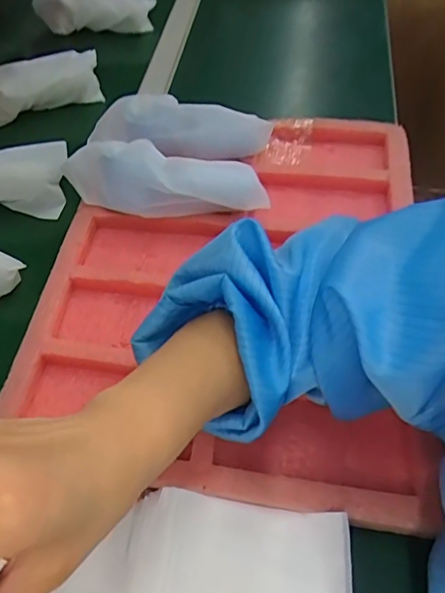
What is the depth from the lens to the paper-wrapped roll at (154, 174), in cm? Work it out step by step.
Edge pixels: (64, 164), (269, 203)
Actual span across the line of sight: about 21.1 cm
Span in the image = sqrt((269 - 64)^2 + (203 - 164)^2) = 209 px
Focal length: about 510 px
Depth = focal length * actual span / span in the image = 510 * 21.1 / 209 = 51.5 cm
